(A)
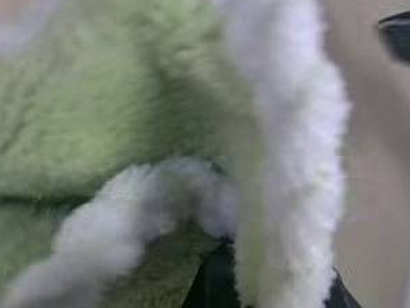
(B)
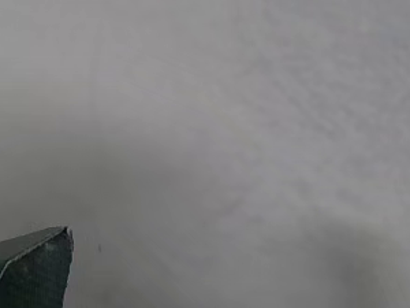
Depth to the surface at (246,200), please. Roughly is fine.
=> 134 millimetres
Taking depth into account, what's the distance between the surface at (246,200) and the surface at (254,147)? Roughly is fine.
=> 17 millimetres
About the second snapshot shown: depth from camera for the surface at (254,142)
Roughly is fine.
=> 145 millimetres
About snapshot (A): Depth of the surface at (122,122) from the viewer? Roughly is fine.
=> 74 millimetres
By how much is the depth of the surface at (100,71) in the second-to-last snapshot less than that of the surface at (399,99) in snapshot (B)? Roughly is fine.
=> 85 millimetres
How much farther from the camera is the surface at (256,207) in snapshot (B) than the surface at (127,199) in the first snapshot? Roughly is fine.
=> 57 millimetres
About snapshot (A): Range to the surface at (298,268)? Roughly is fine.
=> 62 millimetres
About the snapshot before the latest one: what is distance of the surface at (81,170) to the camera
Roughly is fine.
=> 77 millimetres
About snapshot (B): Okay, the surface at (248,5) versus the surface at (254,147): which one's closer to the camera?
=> The surface at (254,147)
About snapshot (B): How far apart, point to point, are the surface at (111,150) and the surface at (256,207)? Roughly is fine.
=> 41 millimetres
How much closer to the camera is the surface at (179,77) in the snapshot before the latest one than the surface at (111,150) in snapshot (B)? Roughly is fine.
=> 72 millimetres
